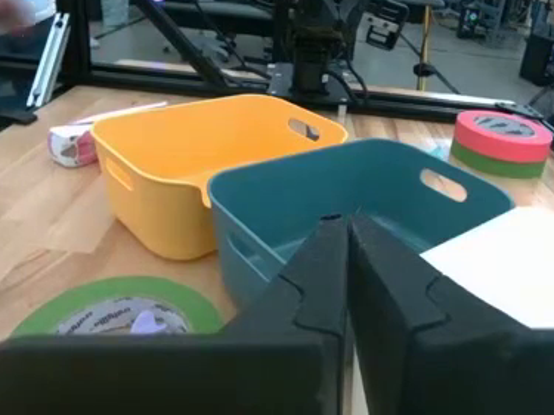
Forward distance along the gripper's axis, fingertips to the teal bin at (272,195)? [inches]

9.7 inches.

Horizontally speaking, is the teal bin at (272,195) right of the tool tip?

No.

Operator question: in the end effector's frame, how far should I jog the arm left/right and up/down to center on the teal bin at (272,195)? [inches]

Left by 1.4 inches, down by 4.3 inches.

